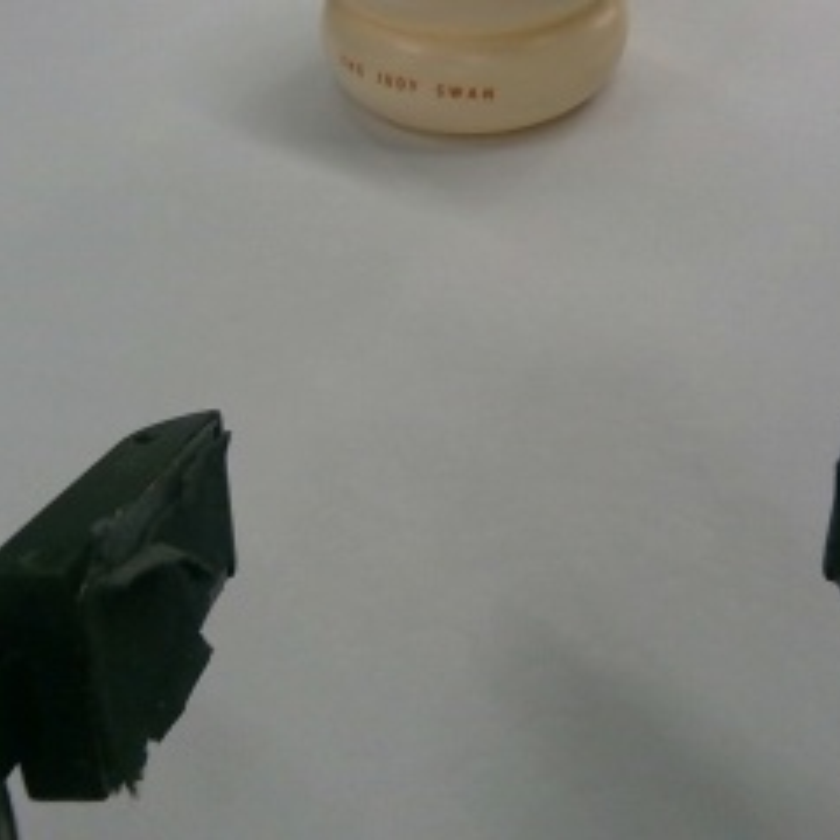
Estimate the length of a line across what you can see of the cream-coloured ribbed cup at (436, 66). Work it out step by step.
Physical size ≈ 8.9 cm
Opposite edges: (334, 66), (614, 66)
Size in the image = 614 - 334 = 280 px
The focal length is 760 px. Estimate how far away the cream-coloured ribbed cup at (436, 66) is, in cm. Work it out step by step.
Distance from the camera = focal length × physical size / size in the image = 760 × 8.9 / 280 = 24.2 cm
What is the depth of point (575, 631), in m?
0.15
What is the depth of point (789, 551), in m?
0.16
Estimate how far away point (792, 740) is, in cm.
13.8
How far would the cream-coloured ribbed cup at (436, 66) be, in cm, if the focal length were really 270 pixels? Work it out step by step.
Distance from the camera = focal length × physical size / size in the image = 270 × 8.9 / 280 = 8.6 cm
